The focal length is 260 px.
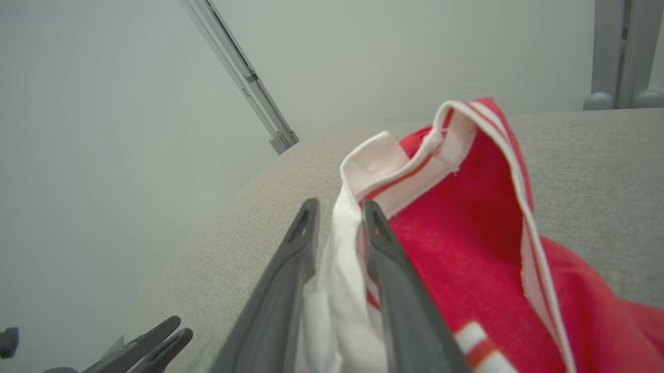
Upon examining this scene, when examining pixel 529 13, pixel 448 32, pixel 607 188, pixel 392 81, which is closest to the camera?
pixel 607 188

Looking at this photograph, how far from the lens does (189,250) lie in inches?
17.83

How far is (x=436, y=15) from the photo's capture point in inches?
20.27

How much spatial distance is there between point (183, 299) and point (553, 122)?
1.666 ft

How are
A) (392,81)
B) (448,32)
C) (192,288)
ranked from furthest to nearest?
(392,81) > (448,32) > (192,288)

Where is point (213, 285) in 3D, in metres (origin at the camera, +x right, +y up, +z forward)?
(-0.149, -0.129, 0.325)

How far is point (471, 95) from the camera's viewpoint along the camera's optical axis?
0.568m

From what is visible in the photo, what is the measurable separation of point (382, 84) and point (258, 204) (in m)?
0.472

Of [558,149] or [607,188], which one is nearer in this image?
[607,188]

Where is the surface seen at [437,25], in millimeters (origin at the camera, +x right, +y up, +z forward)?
(222, 332, 525)

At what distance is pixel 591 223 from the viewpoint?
0.561 ft

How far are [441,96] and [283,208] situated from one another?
0.474 metres

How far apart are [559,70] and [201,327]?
0.683m

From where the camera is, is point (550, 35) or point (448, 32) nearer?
point (550, 35)

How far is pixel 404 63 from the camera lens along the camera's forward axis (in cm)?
62.2

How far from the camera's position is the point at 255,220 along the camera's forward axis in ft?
1.362

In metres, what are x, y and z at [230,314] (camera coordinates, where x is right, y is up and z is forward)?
(-0.106, -0.138, 0.269)

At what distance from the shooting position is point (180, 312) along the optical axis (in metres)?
0.320

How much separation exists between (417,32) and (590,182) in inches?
19.40

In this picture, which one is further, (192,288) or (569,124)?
(192,288)

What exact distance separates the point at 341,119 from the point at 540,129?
62.6 centimetres

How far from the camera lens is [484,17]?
0.468 meters

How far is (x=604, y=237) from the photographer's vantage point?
0.160 m
